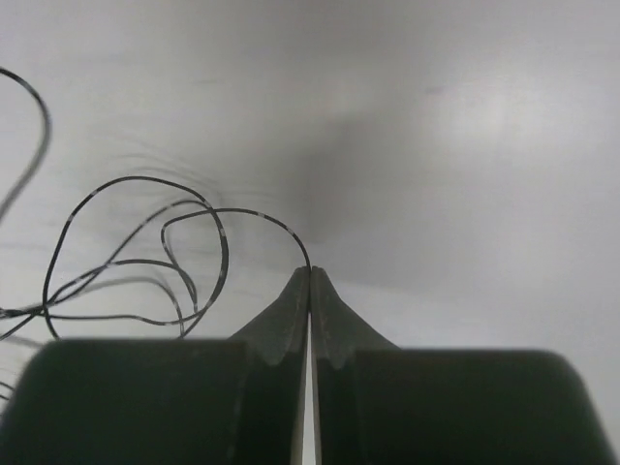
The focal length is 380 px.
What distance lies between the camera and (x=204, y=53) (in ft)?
0.492

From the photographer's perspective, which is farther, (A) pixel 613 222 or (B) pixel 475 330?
(B) pixel 475 330

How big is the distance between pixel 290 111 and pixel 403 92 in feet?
0.148

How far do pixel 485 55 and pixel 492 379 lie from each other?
138 mm

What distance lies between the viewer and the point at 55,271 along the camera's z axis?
20.1 cm

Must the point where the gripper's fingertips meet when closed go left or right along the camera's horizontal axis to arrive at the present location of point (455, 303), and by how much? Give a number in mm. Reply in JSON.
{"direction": "right", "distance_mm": 68}

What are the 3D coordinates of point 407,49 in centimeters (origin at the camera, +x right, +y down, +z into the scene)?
(3.6, -6.9, 13.7)

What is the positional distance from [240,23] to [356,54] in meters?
0.046

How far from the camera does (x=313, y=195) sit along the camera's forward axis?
163mm

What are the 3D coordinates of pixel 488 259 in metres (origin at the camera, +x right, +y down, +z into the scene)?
(0.077, 0.010, 0.159)

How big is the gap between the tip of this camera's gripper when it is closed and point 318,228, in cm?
2.8

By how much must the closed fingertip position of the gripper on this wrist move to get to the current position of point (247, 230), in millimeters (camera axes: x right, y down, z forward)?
(-27, -20, 24)

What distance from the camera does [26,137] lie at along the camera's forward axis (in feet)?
0.579

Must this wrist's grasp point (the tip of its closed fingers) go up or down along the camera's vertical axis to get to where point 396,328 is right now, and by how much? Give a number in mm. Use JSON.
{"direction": "down", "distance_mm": 27}

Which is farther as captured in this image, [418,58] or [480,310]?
[480,310]

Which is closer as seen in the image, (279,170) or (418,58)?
(418,58)

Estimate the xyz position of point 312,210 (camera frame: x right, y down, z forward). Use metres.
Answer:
(0.001, -0.011, 0.165)

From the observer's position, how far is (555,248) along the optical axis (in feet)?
0.502

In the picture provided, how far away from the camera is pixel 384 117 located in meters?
0.147

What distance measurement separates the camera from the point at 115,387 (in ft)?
0.099

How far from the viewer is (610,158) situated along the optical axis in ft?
0.454

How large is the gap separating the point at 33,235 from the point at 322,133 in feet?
0.530

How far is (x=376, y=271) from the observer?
17.0cm

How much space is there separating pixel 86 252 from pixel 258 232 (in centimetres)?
9.4

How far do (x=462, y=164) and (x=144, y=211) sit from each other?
0.472 feet
